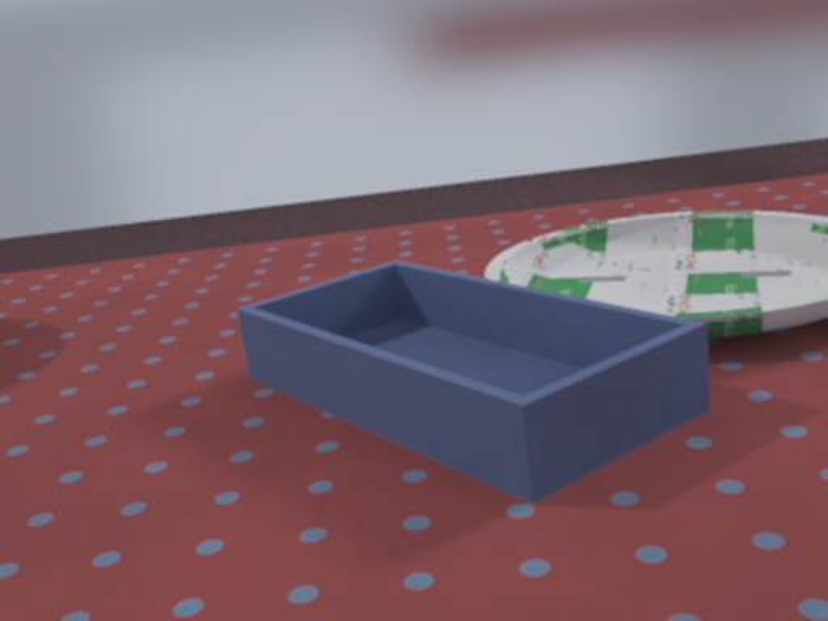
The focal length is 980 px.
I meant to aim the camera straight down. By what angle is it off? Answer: 73 deg
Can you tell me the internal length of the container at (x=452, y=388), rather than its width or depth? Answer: 120 mm
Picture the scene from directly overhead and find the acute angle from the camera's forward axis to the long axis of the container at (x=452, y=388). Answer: 36 deg
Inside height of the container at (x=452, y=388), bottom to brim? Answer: 19 mm
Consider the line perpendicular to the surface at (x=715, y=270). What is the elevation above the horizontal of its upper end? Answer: 90 deg
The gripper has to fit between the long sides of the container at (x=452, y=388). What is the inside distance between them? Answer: 55 mm
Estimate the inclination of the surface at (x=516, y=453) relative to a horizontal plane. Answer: 90 deg
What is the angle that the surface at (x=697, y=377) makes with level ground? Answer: 90 deg
